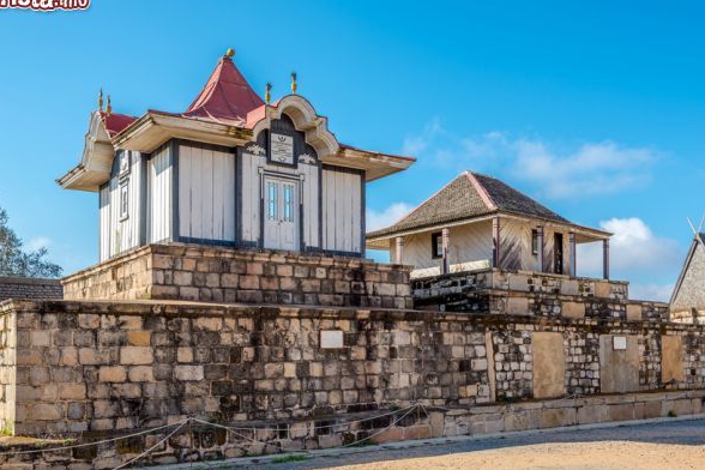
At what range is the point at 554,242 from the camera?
22.6m

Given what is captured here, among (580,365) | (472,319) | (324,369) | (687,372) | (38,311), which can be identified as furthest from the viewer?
(687,372)

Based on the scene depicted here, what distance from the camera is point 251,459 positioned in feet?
36.6

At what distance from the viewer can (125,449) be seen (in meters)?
10.3

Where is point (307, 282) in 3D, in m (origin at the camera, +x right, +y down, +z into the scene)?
(-0.81, 0.85, 14.11)

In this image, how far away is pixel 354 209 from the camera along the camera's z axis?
15591mm

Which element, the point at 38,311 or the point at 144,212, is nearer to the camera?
the point at 38,311

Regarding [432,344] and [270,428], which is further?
[432,344]

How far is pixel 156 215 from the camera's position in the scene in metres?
14.0

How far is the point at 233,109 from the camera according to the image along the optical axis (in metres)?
15.3

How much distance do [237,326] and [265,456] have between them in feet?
6.48

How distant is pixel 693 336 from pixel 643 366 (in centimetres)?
261

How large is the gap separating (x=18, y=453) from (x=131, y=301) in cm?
259

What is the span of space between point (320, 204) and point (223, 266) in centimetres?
263

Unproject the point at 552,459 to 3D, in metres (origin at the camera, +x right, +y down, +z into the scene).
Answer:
(2.89, 3.25, 11.32)

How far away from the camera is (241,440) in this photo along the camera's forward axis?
11.5m

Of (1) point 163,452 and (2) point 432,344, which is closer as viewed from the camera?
(1) point 163,452

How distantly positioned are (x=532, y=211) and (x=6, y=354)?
15116 millimetres

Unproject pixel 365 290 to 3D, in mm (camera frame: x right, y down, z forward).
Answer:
(237, 1053, 14818)

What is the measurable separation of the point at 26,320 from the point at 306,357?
4364 mm

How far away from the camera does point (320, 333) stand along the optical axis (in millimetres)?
12808

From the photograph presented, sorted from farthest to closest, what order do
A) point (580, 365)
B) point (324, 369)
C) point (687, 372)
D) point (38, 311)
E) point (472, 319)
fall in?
1. point (687, 372)
2. point (580, 365)
3. point (472, 319)
4. point (324, 369)
5. point (38, 311)

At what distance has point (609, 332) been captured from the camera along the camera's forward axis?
1883 centimetres
